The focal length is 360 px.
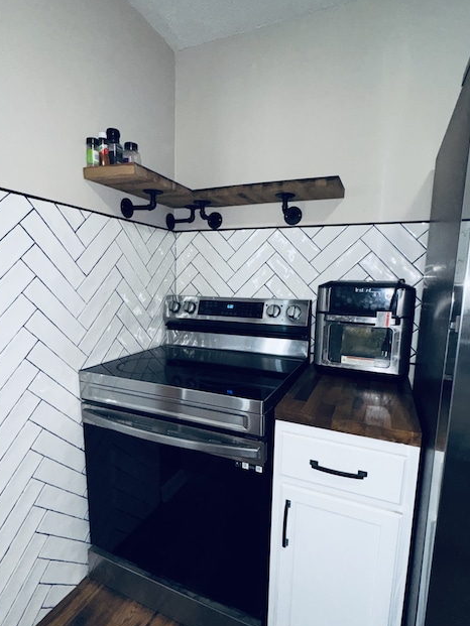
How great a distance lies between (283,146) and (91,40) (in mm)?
923

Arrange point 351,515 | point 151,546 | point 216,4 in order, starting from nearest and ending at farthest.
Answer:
point 351,515
point 151,546
point 216,4

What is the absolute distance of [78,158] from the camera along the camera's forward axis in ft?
4.63

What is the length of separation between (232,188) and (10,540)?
161 centimetres

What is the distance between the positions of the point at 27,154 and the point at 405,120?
59.6 inches

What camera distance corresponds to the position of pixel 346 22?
5.43 ft

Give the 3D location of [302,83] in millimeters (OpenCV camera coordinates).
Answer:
(315, -1085, 1750)

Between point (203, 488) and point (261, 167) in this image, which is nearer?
point (203, 488)

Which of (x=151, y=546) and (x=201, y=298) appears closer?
(x=151, y=546)

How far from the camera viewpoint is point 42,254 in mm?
1260

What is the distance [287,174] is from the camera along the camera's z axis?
5.92ft

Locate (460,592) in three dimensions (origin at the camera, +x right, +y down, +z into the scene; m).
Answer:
(0.50, 0.62, 0.77)

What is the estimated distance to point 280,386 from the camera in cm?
126

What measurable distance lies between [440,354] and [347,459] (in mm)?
408

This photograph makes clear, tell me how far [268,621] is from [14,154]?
1.82m

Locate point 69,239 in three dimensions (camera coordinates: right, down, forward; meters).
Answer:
(-0.64, -0.28, 1.36)

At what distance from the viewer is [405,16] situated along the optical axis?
1.56m

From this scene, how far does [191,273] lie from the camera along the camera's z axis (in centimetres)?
202

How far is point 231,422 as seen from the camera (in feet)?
3.73

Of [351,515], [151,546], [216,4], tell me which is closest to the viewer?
[351,515]

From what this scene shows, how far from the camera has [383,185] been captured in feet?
5.38

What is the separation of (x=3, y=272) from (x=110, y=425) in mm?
670
